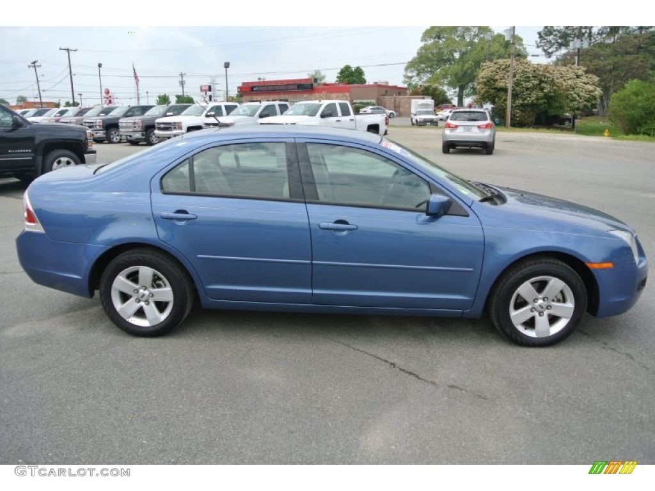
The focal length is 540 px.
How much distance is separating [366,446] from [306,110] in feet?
59.4

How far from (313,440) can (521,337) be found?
189 centimetres

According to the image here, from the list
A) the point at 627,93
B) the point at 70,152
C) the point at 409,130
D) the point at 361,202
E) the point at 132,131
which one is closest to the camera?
the point at 361,202

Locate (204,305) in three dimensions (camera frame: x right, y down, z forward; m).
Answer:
(-0.96, 0.47, 4.22)

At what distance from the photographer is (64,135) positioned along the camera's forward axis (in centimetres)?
1123

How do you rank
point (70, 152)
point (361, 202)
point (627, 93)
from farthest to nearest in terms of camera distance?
point (627, 93) → point (70, 152) → point (361, 202)

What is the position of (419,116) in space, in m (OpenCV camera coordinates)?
(8.54, -11.99, 50.47)

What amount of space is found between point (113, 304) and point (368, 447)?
2.31 m

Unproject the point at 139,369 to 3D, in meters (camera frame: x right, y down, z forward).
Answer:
(-1.29, 0.85, 3.71)

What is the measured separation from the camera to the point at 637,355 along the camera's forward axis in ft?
12.9

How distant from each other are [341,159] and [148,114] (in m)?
22.5

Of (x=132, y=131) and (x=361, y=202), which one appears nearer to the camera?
(x=361, y=202)

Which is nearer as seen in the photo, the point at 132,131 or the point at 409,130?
the point at 132,131

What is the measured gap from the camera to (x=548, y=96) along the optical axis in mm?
40938

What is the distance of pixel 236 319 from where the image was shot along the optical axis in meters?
4.59

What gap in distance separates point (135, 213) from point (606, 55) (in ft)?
249

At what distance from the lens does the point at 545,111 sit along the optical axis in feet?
137

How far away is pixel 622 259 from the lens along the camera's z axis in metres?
3.94

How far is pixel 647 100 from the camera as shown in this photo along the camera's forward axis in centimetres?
2853

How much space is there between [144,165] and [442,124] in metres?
51.4

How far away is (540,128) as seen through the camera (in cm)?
4175

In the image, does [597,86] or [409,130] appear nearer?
[409,130]

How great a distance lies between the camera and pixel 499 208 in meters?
4.04
